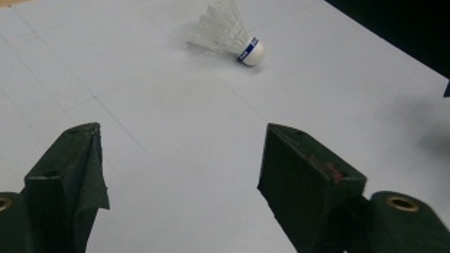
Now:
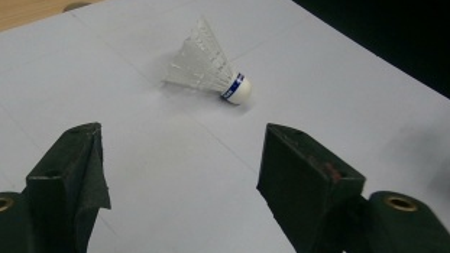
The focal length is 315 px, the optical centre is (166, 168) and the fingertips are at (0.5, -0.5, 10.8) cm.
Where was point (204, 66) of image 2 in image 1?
[224, 32]
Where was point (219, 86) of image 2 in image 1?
[236, 49]
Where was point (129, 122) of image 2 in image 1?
[158, 73]
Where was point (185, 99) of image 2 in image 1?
[207, 58]
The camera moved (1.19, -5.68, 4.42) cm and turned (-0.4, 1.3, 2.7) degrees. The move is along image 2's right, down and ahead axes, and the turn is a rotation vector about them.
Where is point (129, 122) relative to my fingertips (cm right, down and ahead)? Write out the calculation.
In image 1: (158, 73)
Lens distortion: small
Without the rotation = (158, 73) rotated by (0.4, -1.3, -2.7) degrees = (146, 71)
Shift in y = 71 − 122 = -51 px
Pixels from centre = 71 − 168 = -97 px
Depth = (focal length × move down − pixels from centre × move ahead) / shift = (315 × (-5.68) − (-97) × 4.42) / (-51) = (-1789.2 − (-428.74)) / (-51) = -1360.46 / (-51) = 26.7 cm
Right of the camera = (x − centre x) × depth / focal length = (129 − 166) × 26.7 / 315 = -3.1 cm
Down from the camera = (y − centre y) × depth / focal length = (122 − 168) × 26.7 / 315 = -3.9 cm
From the fingertips = (right, down, depth) − fingertips = (-3.1, -3.9, 26.7) − (0.5, -0.5, 10.8) = (-3.6, -3.4, 15.9) cm
Between the fingers? no
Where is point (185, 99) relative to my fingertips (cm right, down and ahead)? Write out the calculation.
In image 1: (207, 58)
Lens distortion: small
Without the rotation = (207, 58) rotated by (0.4, -1.3, -2.7) degrees = (195, 54)
Shift in y = 54 − 99 = -45 px
Pixels from centre = 54 − 168 = -114 px
Depth = (focal length × move down − pixels from centre × move ahead) / shift = (315 × (-5.68) − (-114) × 4.42) / (-45) = (-1789.2 − (-503.88)) / (-45) = -1285.32 / (-45) = 28.6 cm
Right of the camera = (x − centre x) × depth / focal length = (185 − 166) × 28.6 / 315 = 1.7 cm
Down from the camera = (y − centre y) × depth / focal length = (99 − 168) × 28.6 / 315 = -6.3 cm
From the fingertips = (right, down, depth) − fingertips = (1.7, -6.3, 28.6) − (0.5, -0.5, 10.8) = (1.2, -5.8, 17.8) cm
Between the fingers? no
